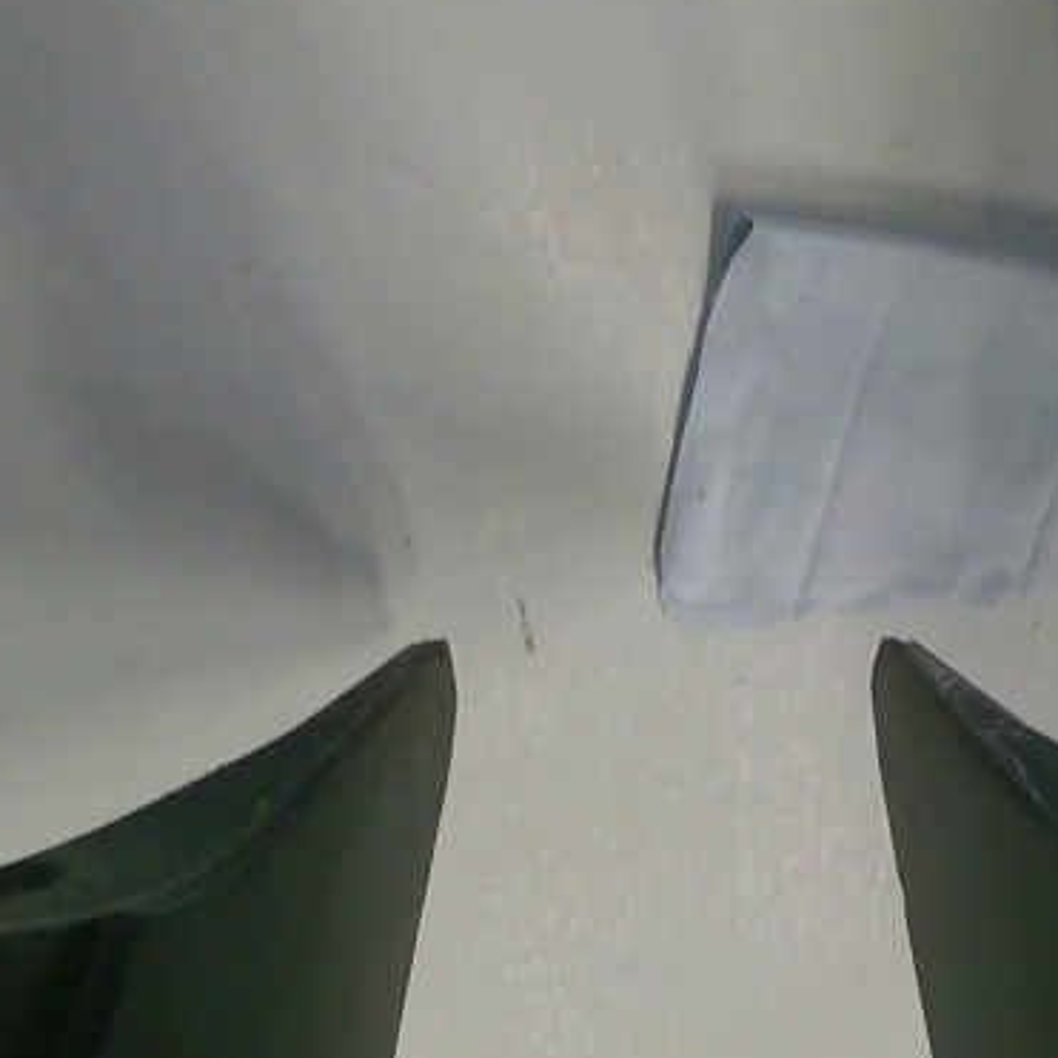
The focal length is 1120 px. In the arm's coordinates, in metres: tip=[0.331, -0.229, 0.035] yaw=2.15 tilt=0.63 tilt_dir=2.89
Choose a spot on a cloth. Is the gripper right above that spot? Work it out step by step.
Cloth: at (925, 420)
Where the gripper would land: (584, 573)
Error right in the picture ≈ 0.063 m
Error up in the picture ≈ 0.012 m
Picture right, in the arm's axes = (cos(yaw), sin(yaw)) = (cos(2.15), sin(2.15)) = (-0.547, 0.837)
Picture up, in the arm's axes = (-sin(yaw), cos(yaw)) = (-0.837, -0.547)
Move = error right × picture right + error up × picture up = 0.063 × (-0.547, 0.837) + 0.012 × (-0.837, -0.547) = (-0.045, 0.046) m
New position = tip + move = (0.331, -0.229) + (-0.045, 0.046) = (0.286, -0.183) m
Distance to move = √((-0.045)² + 0.046²) = 0.064 m
Lined up (within 0.02 m)? 0.064 ≥ 0.02, so no
